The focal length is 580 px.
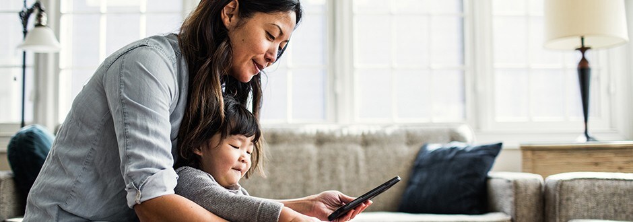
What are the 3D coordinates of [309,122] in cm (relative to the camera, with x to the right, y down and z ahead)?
(-4, 7, 366)

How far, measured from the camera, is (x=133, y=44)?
118cm

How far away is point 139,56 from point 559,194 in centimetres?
167

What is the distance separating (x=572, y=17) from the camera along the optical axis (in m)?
3.13

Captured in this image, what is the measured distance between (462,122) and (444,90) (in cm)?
23

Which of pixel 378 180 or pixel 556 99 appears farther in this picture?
pixel 556 99

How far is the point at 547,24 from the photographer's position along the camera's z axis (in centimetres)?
325

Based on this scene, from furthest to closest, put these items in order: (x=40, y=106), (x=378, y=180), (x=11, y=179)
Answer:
(x=40, y=106) > (x=378, y=180) > (x=11, y=179)

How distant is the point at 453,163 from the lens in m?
2.76

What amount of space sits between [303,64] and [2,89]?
193cm

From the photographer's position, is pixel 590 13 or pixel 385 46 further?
pixel 385 46

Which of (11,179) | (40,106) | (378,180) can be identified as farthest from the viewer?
(40,106)

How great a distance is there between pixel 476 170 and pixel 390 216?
49cm

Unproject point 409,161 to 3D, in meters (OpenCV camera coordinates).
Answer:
(0.48, 0.26, 3.03)

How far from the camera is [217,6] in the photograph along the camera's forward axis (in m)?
1.33

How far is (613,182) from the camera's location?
206cm

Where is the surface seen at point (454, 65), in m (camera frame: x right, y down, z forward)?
(0.88, -0.29, 3.75)

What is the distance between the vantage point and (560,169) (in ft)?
9.91

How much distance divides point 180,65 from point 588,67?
2762 mm

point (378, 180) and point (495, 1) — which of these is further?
point (495, 1)

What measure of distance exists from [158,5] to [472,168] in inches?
86.9

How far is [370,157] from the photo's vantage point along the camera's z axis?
304cm

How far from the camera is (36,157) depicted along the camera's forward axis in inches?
101
